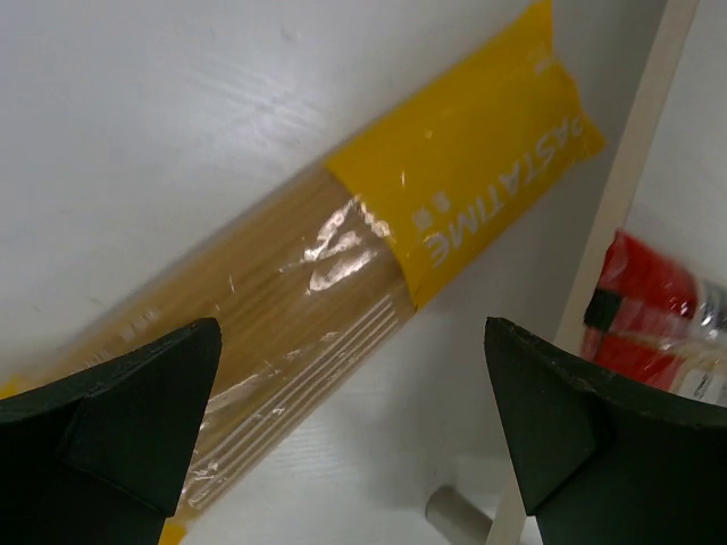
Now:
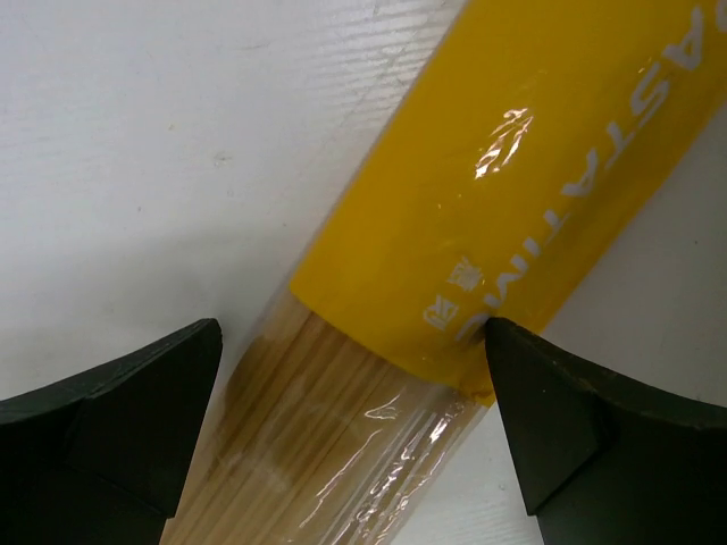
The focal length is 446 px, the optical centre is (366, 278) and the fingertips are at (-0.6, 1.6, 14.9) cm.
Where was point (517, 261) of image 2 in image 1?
[470, 211]
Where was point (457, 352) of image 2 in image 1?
[422, 256]
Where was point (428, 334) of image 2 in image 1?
[411, 229]
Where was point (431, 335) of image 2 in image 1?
[412, 231]
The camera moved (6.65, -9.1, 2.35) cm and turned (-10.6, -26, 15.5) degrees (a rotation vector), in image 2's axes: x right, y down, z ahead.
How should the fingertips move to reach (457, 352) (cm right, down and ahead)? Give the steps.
Same point in image 1: (422, 256)
Lens distortion: small
With the camera's turn undone = (422, 256) rotated by (10.6, 26, -15.5) degrees = (638, 110)
Shift in y = 110 - 352 = -242 px
Pixels from centre = 110 - 278 = -168 px
Depth = (focal length * move down - pixels from centre * move ahead) / shift = (446 * (-9.1) - (-168) * 2.35) / (-242) = (-4058.6 - (-394.8)) / (-242) = -3663.8 / (-242) = 15.1 cm
Right of the camera = (x - centre x) * depth / focal length = (457 - 366) * 15.1 / 446 = 3.1 cm
Down from the camera = (y - centre y) * depth / focal length = (352 - 278) * 15.1 / 446 = 2.5 cm
From the fingertips = (right, down, depth) - fingertips = (3.1, 2.5, 15.1) - (-0.6, 1.6, 14.9) = (3.7, 0.9, 0.2) cm
Would closing now pinch that exact spot? maybe
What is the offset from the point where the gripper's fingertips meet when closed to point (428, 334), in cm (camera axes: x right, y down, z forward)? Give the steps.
Same point in image 1: (411, 229)
Lens distortion: small
With the camera's turn undone = (411, 229) rotated by (10.6, 26, -15.5) degrees = (615, 83)
Shift in y = 83 - 334 = -251 px
Pixels from centre = 83 - 278 = -195 px
Depth = (focal length * move down - pixels from centre * move ahead) / shift = (446 * (-9.1) - (-195) * 2.35) / (-251) = (-4058.6 - (-458.25)) / (-251) = -3600.35 / (-251) = 14.3 cm
Right of the camera = (x - centre x) * depth / focal length = (428 - 366) * 14.3 / 446 = 2.0 cm
Down from the camera = (y - centre y) * depth / focal length = (334 - 278) * 14.3 / 446 = 1.8 cm
From the fingertips = (right, down, depth) - fingertips = (2.0, 1.8, 14.3) - (-0.6, 1.6, 14.9) = (2.6, 0.2, -0.6) cm
Would closing now pinch that exact spot? maybe
